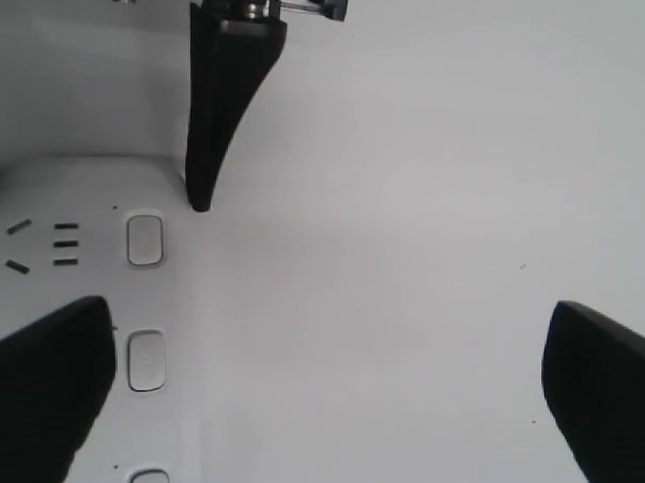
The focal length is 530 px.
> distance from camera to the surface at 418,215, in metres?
It's 0.247 metres away.
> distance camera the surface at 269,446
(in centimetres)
The surface at 269,446 sits about 20.7 centimetres away.
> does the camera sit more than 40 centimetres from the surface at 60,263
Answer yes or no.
no
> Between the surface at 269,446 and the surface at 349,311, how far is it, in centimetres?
It comes to 6.1 centimetres.
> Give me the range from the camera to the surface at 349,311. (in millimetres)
228 millimetres or so.
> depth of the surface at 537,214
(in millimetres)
About 262 millimetres.
